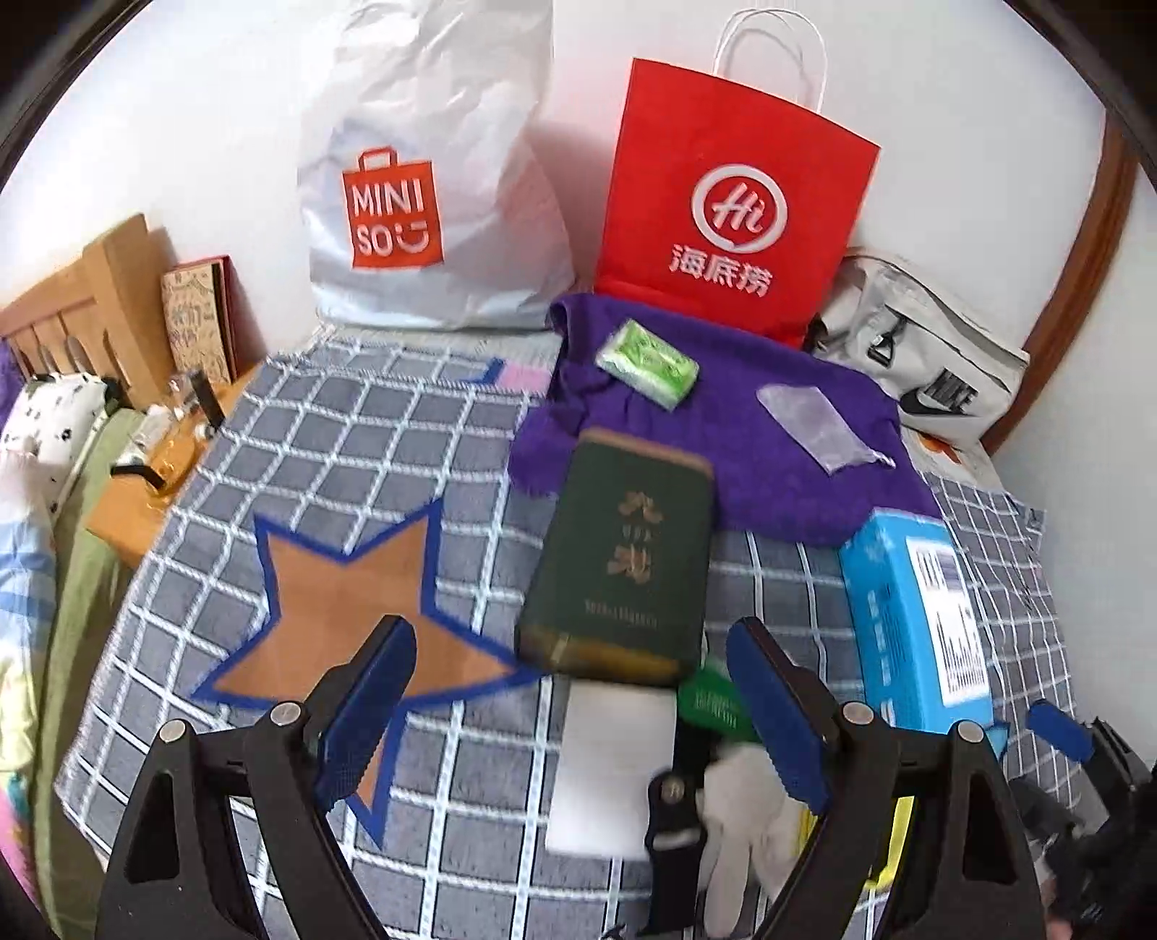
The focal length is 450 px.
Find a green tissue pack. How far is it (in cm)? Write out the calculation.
Location: (636, 357)
Edges: (609, 338), (688, 391)
Size in pixels = sqrt((688 - 609)^2 + (391 - 338)^2) = 95 px
True size: about 7.7 cm
Distance from the camera = focal length * true size / size in pixels = 450 * 7.7 / 95 = 36.5 cm
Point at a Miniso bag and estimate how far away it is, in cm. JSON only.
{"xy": [432, 217], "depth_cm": 26.4}
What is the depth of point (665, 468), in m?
0.232
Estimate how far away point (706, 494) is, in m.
0.227
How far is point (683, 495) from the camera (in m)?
0.223
